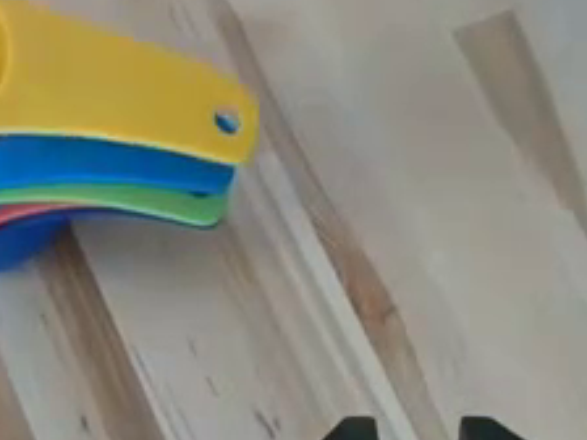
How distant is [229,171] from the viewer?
0.30 m

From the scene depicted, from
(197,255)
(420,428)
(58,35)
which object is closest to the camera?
(58,35)

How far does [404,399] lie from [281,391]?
49 millimetres

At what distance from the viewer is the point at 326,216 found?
1.157 ft

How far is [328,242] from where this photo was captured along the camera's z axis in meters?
0.35

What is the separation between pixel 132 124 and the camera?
28.3 centimetres

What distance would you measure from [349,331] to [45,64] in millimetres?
150

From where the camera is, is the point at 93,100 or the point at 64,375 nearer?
the point at 93,100

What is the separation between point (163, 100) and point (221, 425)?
123 millimetres

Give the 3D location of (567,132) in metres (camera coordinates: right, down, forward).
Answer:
(0.119, -0.038, 0.367)

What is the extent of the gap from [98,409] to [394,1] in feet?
0.71

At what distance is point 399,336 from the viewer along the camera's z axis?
0.34 m

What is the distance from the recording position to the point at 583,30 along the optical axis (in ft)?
1.26

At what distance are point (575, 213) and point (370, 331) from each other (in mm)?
102

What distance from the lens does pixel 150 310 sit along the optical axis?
0.34 meters

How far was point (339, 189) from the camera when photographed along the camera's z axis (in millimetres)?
356

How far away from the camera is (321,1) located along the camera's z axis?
0.39 meters

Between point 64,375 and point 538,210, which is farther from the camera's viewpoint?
point 538,210

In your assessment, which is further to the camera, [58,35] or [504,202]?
[504,202]

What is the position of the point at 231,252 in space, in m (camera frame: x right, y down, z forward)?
(-0.024, 0.014, 0.347)

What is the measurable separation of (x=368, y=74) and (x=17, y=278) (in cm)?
16.9

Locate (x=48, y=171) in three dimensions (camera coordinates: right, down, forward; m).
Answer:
(-0.078, -0.015, 0.281)

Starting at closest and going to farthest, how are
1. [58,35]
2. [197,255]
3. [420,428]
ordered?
[58,35]
[420,428]
[197,255]
